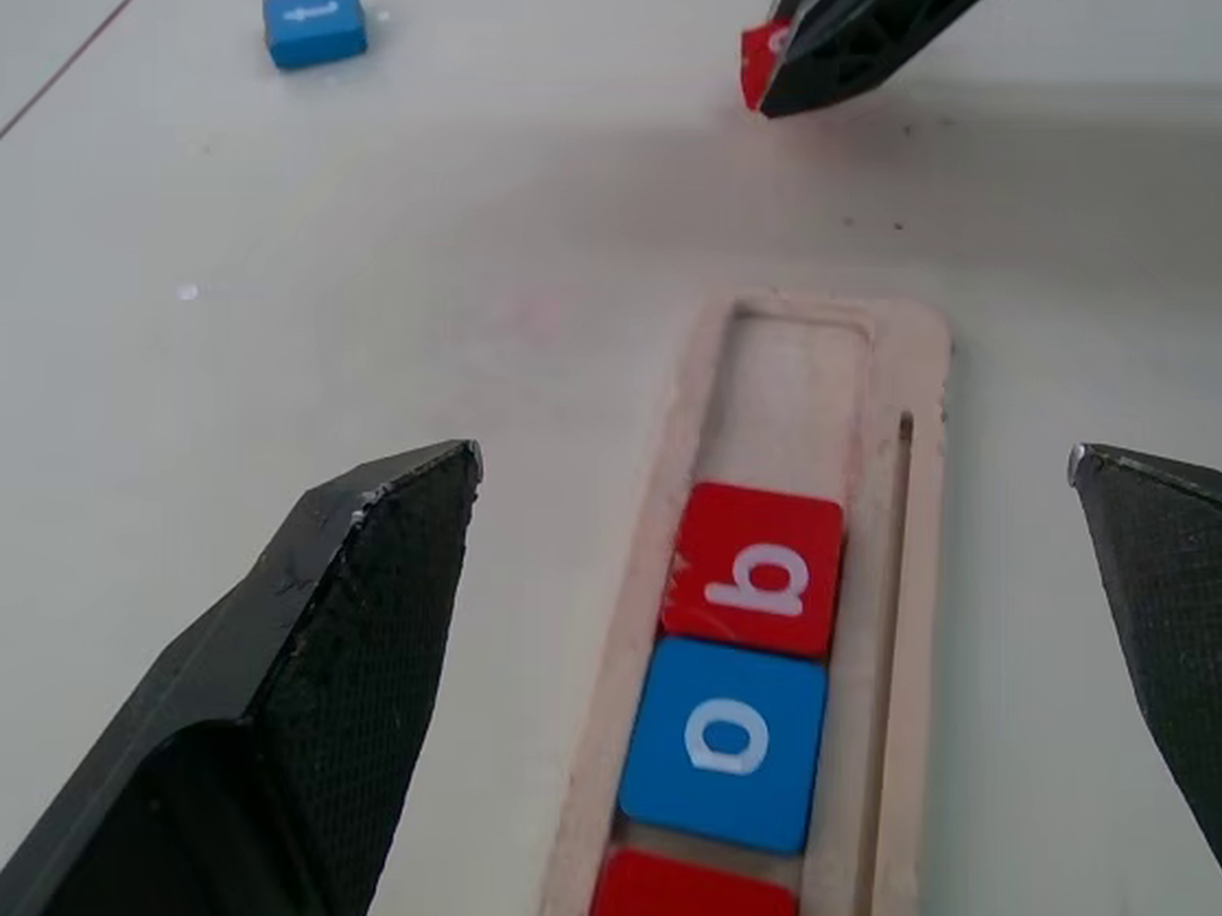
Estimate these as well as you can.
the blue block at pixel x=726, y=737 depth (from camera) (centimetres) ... 14.7
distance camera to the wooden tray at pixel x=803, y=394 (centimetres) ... 19.3
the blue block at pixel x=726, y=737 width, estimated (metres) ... 0.031
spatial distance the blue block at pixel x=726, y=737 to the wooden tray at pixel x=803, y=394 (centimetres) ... 7.7
